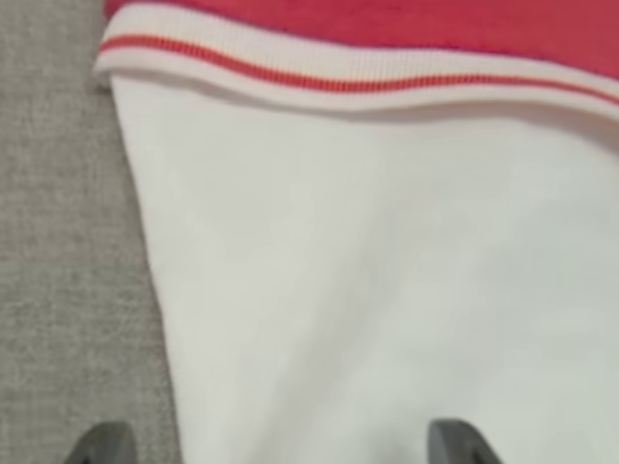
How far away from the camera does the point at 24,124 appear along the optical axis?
0.140 m

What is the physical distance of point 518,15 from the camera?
0.517 ft

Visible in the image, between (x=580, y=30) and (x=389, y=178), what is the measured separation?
0.177ft

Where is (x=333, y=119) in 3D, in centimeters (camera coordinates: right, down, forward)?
(0.4, -2.1, 14.7)

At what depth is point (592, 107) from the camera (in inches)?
5.54

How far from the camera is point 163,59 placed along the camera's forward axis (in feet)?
0.476

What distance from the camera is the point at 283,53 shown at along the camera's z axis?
0.150 m

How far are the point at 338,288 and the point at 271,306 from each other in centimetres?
1.1

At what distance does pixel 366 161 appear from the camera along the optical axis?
140 mm

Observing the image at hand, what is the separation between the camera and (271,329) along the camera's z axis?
11.7 cm

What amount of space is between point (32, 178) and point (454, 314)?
0.076m

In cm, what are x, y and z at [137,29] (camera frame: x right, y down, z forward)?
(-3.3, -3.8, 14.8)

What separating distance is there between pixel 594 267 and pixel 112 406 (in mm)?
83

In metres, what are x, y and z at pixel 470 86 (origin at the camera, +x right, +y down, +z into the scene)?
(0.030, -0.027, 0.146)

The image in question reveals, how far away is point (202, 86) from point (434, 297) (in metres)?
0.063

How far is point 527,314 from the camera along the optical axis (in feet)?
0.396

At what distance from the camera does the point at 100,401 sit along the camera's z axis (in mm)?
107

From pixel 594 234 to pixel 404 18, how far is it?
0.189 ft
